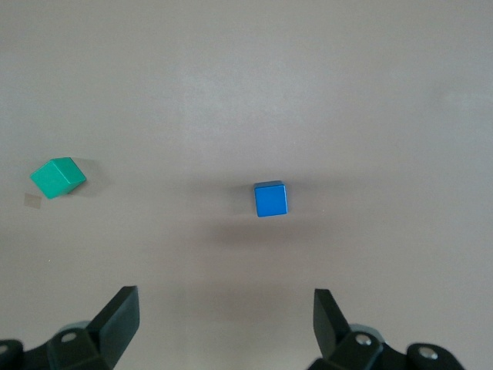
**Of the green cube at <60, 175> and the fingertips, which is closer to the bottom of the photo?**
The fingertips are closer to the bottom edge than the green cube at <60, 175>.

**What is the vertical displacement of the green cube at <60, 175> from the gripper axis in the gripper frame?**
That's 1.6 in up, gripper frame.

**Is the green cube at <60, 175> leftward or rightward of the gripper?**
Left, that's it.

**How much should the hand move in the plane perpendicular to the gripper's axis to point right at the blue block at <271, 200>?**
About 2.0 in right and 0.0 in up.

